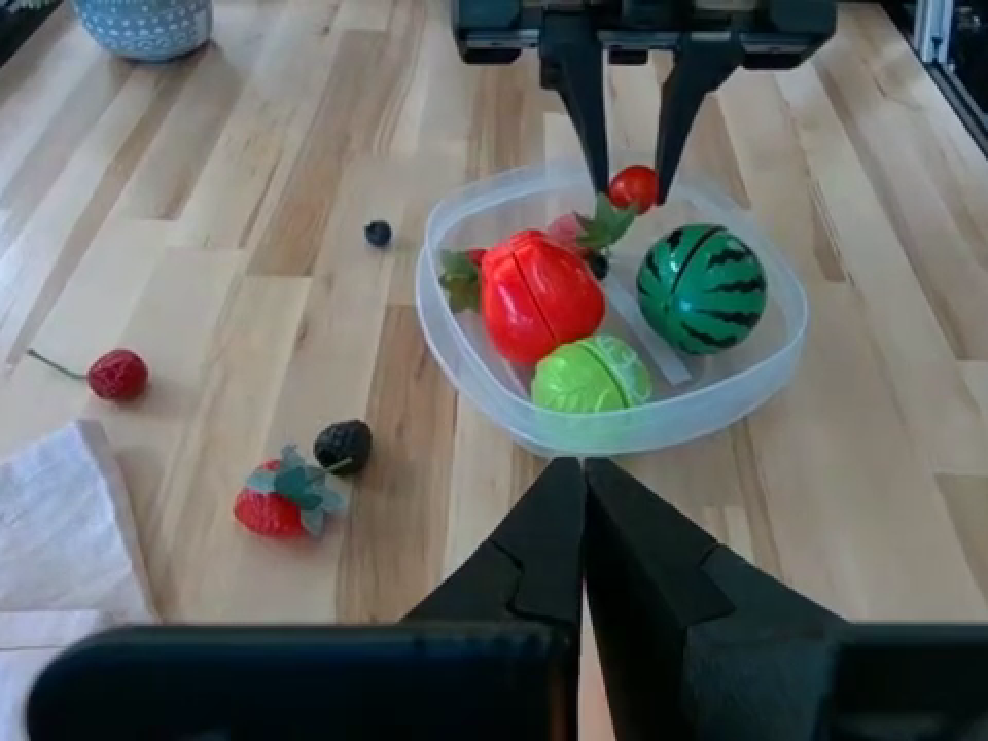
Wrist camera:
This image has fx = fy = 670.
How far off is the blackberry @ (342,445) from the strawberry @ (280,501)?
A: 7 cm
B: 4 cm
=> B
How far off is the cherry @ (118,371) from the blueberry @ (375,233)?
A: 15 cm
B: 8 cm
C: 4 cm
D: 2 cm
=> A
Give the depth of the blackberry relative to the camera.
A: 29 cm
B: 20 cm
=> A
